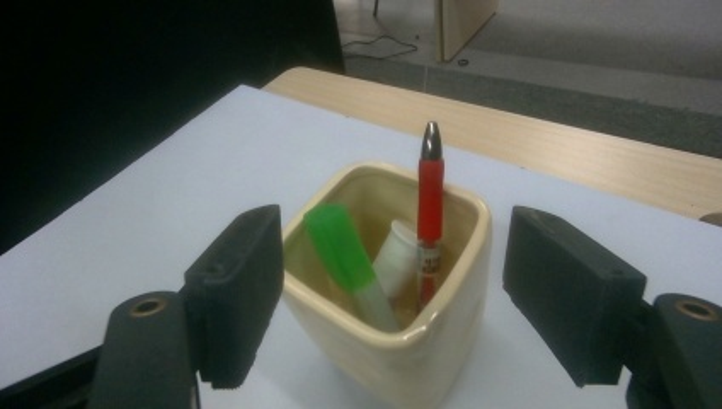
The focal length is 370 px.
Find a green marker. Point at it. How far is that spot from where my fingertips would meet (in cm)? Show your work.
Where the fingertips would meet: pixel (389, 226), depth: about 11.2 cm
Green marker: pixel (341, 251), depth: about 16.5 cm
Forward = object depth - fingertip depth = 16.5 - 11.2 = 5.3 cm
Right of the fingertips: about -1.7 cm
Down from the fingertips: about 1.4 cm
Distance = sqrt(forward^2 + right^2 + down^2) = sqrt(5.3^2 + (-1.7)^2 + 1.4^2) = 5.7 cm
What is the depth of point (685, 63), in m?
1.450
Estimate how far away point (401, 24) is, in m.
2.129
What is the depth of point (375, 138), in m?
0.391
